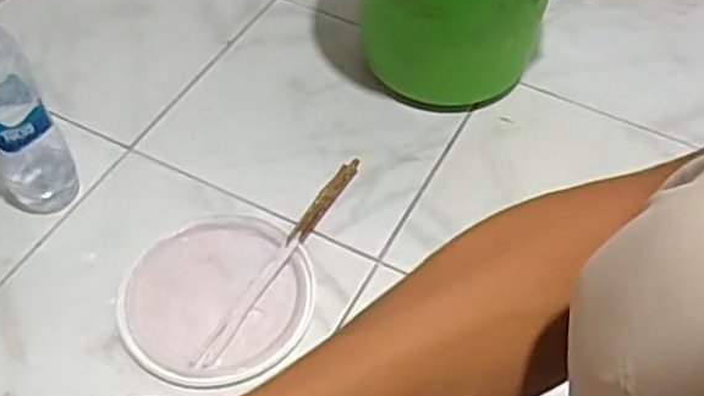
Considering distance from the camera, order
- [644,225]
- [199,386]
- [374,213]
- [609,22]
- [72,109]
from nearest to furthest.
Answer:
[644,225], [199,386], [374,213], [72,109], [609,22]

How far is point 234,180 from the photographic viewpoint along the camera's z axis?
80.7 cm

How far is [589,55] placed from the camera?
3.030 ft

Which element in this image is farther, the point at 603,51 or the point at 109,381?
the point at 603,51

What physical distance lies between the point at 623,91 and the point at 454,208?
0.277 metres

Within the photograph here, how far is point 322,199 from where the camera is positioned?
0.760 m

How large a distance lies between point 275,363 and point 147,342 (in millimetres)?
114

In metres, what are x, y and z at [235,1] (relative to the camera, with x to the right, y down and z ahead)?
(-0.149, -0.250, 0.970)

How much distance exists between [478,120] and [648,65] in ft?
0.799

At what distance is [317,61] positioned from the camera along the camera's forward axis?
91.8 cm

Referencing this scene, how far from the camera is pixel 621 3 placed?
1010 millimetres

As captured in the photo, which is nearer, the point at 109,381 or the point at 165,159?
the point at 109,381

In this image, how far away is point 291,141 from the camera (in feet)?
2.763

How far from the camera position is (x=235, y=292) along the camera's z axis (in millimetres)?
705

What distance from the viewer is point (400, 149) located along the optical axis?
2.714 ft

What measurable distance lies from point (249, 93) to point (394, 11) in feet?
0.711

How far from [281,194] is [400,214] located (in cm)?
12.8

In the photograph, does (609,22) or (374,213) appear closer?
(374,213)

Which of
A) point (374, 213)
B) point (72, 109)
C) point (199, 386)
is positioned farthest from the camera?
point (72, 109)

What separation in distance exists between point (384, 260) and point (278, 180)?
0.157m

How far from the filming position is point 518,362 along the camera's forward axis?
12.17 inches

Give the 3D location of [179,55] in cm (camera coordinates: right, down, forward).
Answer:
(-21.4, -17.6, 94.4)

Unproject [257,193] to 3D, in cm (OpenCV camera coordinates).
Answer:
(-9.9, -0.4, 79.6)
